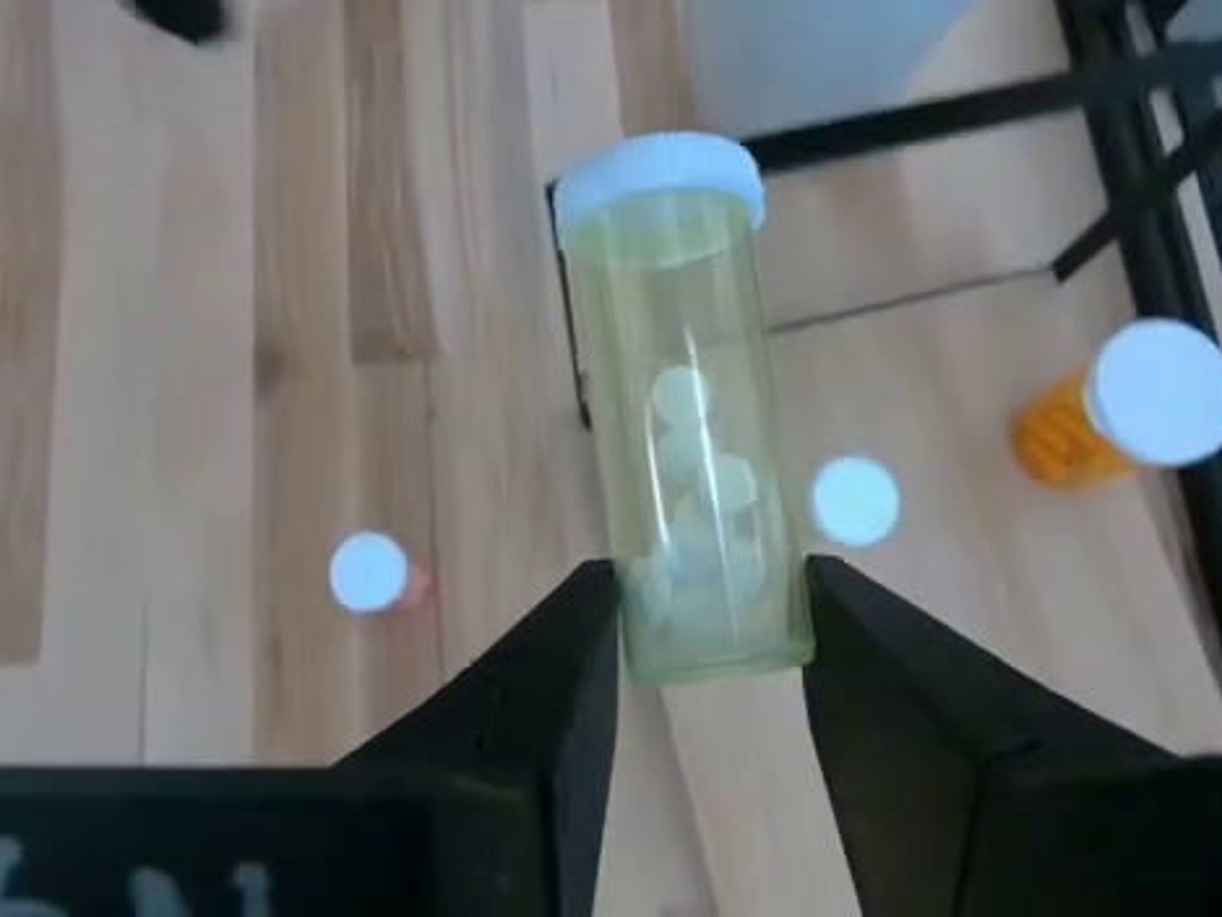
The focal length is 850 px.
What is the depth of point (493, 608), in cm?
35.3
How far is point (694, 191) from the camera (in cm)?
10.2
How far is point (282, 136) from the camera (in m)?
0.403
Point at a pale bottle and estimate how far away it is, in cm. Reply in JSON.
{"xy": [689, 425], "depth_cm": 10.0}
